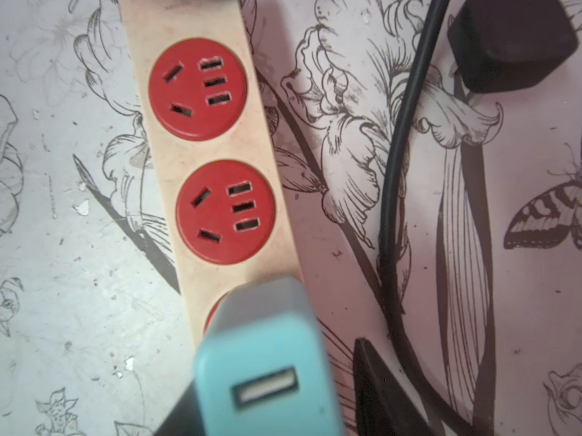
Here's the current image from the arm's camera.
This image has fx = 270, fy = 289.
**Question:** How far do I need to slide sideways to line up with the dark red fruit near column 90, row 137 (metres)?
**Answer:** No dark red fruit visible

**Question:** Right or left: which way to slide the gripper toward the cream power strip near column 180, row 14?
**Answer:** Left

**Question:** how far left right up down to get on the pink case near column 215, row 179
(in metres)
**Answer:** Not in frame

